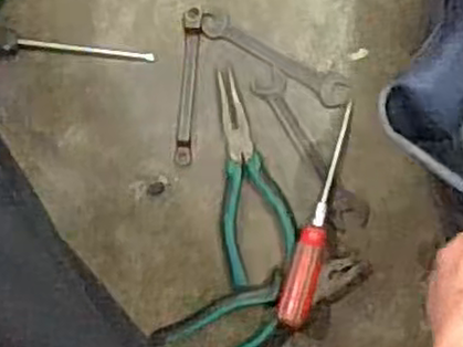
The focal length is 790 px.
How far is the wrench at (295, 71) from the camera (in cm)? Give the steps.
Edges: (200, 22), (349, 99)
Actual size across the line of sight ≈ 15.1 cm
Size in pixels = √((349 - 200)² + (99 - 22)²) = 168 px
Depth = focal length · actual size / size in pixels = 790 · 15.1 / 168 = 71.0 cm
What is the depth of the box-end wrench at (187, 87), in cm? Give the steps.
Edges: (193, 7), (182, 166)
Actual size across the line of sight ≈ 14.4 cm
Size in pixels = √((193 - 182)² + (166 - 7)²) = 159 px
Depth = focal length · actual size / size in pixels = 790 · 14.4 / 159 = 71.5 cm
